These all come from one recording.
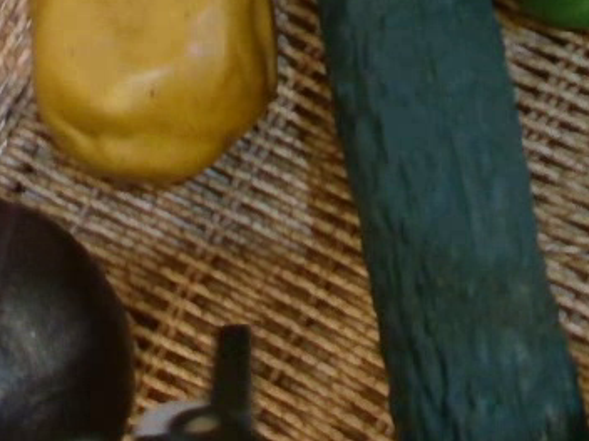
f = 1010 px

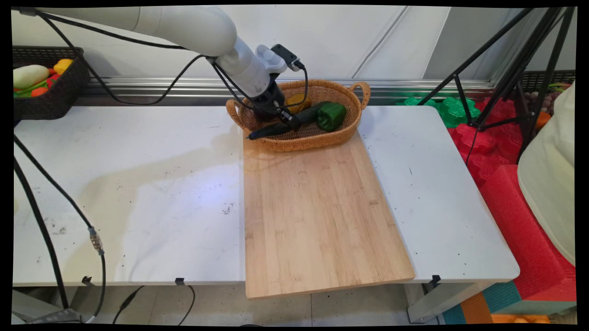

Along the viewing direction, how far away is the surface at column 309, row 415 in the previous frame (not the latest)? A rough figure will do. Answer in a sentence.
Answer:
That's 249 mm.
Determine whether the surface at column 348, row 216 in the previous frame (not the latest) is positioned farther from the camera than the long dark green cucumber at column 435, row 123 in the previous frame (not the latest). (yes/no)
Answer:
yes
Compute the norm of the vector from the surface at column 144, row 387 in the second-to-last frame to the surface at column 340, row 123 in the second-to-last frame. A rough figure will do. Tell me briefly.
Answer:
Estimated: 85 mm.
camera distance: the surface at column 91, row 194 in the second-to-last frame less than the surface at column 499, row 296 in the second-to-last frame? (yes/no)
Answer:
no
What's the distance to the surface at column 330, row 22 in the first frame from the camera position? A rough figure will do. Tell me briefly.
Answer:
217 mm or so.
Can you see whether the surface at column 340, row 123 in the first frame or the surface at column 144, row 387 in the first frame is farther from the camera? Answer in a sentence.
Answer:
That's the surface at column 144, row 387 in the first frame.
